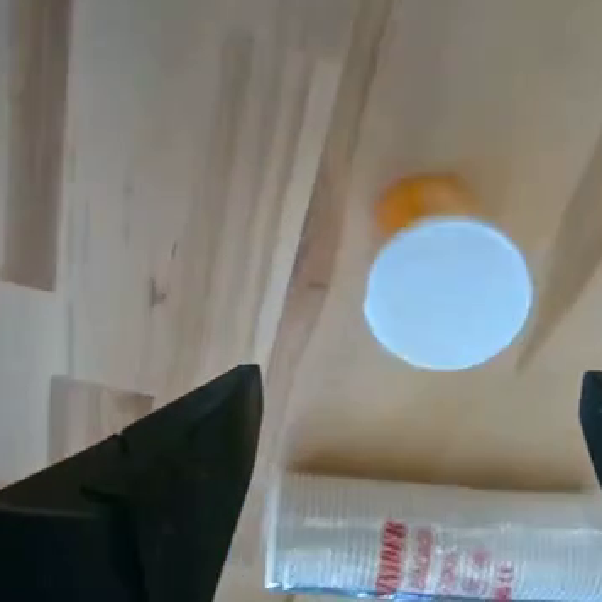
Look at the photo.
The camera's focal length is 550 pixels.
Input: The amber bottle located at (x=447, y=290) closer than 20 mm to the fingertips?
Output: no
